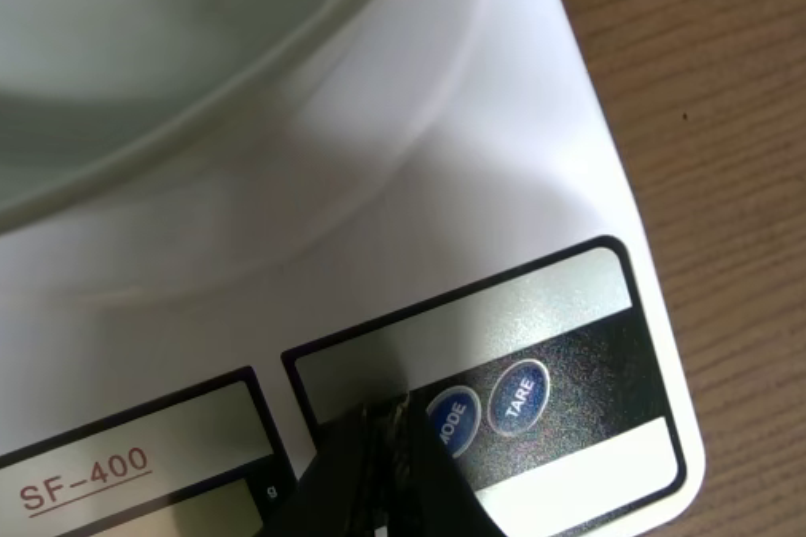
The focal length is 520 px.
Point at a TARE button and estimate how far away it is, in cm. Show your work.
Location: (520, 394)
Edges: (500, 434), (536, 362)
Apparent size = √((536 − 500)² + (434 − 362)²) = 80 px
True size ≈ 1.6 cm
Depth = focal length × true size / apparent size = 520 × 1.6 / 80 = 10.4 cm
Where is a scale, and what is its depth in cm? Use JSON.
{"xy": [123, 360], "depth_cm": 9.0}
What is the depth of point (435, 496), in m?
0.06
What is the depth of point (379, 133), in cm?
9.4
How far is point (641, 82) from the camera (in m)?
0.12
